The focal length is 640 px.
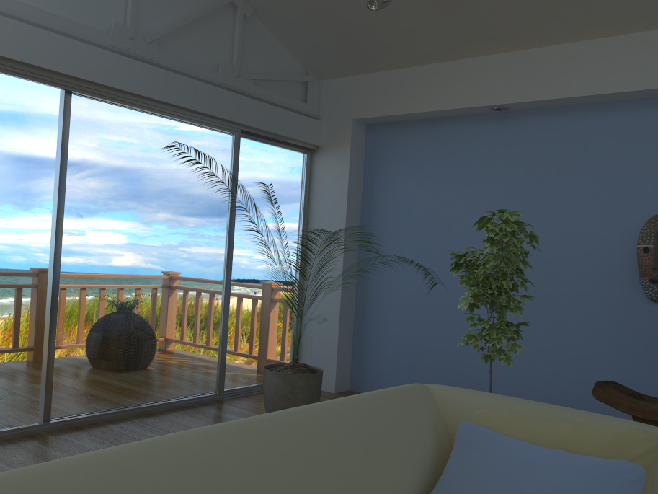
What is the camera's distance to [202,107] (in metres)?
4.32

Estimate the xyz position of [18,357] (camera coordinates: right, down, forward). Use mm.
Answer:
(-1685, 598, 3470)

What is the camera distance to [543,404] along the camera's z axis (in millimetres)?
2072

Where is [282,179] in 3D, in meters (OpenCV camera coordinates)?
(-0.38, -0.54, 5.14)

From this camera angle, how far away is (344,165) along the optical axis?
5.16 meters

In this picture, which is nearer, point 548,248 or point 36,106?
point 36,106

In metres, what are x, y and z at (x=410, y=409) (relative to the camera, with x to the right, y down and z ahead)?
(0.27, 0.53, 2.08)

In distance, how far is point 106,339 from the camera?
389 cm

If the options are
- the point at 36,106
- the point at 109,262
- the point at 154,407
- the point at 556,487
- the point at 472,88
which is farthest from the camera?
the point at 472,88

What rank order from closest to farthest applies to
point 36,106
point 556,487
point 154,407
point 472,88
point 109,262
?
point 556,487 < point 36,106 < point 109,262 < point 154,407 < point 472,88

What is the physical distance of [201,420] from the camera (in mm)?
4038

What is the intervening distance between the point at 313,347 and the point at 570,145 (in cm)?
251

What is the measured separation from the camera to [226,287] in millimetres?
4627

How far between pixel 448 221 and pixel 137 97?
235 centimetres

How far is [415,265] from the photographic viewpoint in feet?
16.2

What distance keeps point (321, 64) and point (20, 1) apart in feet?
7.71

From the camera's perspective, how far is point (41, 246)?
355 cm

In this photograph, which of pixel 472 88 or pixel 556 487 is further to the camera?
pixel 472 88

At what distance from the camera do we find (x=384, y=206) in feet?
16.9

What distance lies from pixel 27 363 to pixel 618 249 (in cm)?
358

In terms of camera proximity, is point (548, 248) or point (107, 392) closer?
point (107, 392)

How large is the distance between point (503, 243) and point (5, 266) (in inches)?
105

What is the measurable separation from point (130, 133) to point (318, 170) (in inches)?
69.8
